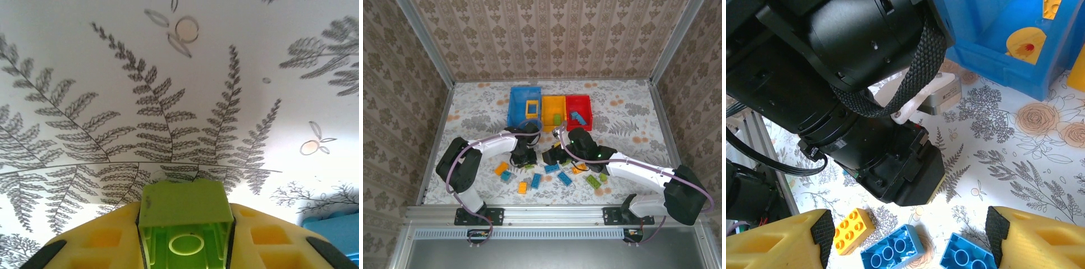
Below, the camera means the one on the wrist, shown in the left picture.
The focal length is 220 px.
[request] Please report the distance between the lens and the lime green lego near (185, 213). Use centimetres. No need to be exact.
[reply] 8 cm
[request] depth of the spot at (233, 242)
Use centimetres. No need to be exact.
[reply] 6 cm
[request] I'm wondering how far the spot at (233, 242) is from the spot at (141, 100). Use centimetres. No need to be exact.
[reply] 5 cm
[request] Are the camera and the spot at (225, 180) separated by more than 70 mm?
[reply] Yep
